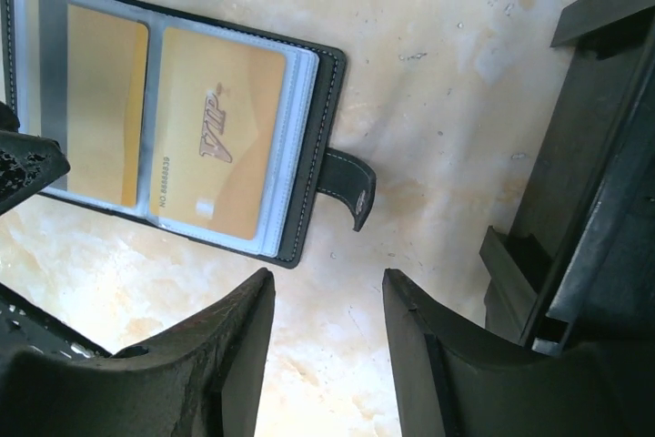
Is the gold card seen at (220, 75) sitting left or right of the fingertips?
Left, no doubt.

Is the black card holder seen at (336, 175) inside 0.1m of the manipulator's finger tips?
Yes.

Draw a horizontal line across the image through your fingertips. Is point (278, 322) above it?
No.

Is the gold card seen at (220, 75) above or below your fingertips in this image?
The gold card seen at (220, 75) appears above the fingertips in the image.

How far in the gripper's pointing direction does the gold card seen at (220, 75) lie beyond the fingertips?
Roughly 8cm ahead of the tips.

